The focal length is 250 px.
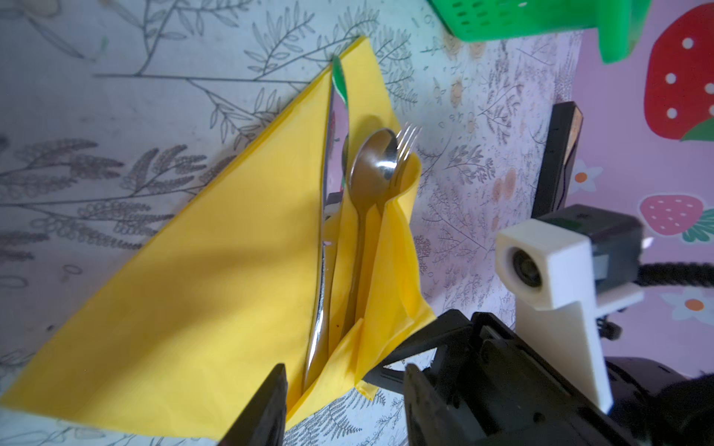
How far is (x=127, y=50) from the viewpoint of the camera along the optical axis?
83 millimetres

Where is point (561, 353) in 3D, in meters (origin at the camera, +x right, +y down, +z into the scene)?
(0.109, 0.057, 0.127)

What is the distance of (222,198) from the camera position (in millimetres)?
106

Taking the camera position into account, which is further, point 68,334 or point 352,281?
point 352,281

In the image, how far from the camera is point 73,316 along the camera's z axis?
3.34 inches

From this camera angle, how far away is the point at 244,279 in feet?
0.390

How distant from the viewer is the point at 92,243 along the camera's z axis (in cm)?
8.5

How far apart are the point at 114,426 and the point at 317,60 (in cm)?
17.0

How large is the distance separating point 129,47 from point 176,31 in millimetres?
16

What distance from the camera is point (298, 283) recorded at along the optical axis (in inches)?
5.48

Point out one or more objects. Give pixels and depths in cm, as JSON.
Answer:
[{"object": "yellow paper napkin", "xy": [194, 309], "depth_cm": 10.7}]

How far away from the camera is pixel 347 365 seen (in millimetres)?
154

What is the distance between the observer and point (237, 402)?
0.128 meters

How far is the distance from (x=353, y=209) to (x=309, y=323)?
69 millimetres

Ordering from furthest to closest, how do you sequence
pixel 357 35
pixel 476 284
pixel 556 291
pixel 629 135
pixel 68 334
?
pixel 629 135 → pixel 476 284 → pixel 357 35 → pixel 556 291 → pixel 68 334

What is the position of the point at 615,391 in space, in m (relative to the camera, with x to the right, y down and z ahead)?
(0.150, 0.082, 0.139)

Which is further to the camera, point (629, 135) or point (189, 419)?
point (629, 135)

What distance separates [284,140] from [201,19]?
4.9cm
